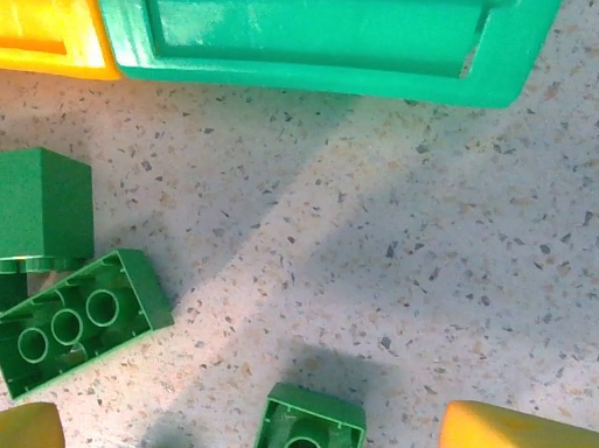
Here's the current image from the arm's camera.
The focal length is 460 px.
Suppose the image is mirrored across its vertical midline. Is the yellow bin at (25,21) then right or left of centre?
right
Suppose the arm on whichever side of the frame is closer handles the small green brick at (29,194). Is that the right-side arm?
no
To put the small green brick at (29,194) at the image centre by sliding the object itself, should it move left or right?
right
